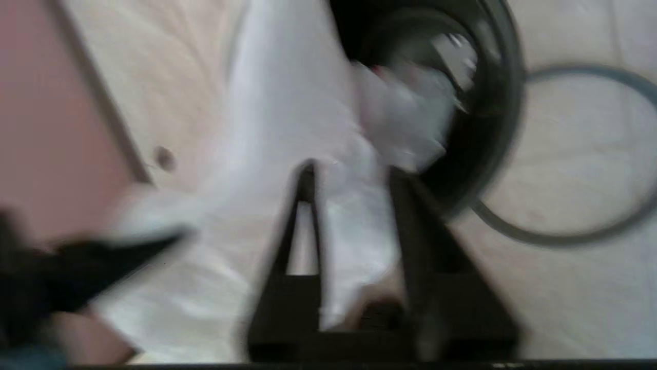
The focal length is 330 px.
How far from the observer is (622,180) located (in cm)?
43.0

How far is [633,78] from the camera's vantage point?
387 millimetres

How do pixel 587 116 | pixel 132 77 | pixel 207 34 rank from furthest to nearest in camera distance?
pixel 132 77 > pixel 207 34 > pixel 587 116

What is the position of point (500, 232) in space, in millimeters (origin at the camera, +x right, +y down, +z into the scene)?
(273, 73, 520)

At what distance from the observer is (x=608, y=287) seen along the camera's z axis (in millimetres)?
481

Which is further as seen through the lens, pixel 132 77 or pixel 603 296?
pixel 132 77

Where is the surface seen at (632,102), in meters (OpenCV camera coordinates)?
(0.372, -0.103, 0.397)

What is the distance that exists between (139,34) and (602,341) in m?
1.032

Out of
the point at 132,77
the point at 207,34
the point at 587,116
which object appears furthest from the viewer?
the point at 132,77

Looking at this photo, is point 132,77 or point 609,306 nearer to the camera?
point 609,306

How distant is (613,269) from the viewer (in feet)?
1.545

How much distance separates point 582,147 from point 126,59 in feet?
2.912

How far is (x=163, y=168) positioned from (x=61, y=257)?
2.118 ft

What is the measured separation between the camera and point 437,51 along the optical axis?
45.3cm

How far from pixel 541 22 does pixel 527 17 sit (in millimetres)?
18

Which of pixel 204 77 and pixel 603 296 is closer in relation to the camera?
pixel 603 296

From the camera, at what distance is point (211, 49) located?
0.622 metres

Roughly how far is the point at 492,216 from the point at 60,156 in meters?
0.842

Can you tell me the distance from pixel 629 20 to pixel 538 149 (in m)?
0.170

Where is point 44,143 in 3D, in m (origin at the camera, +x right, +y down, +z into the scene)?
(-0.576, -0.088, 0.664)

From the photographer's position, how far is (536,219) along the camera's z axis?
0.493m

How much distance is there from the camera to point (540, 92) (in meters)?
0.437

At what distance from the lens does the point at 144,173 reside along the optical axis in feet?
2.720
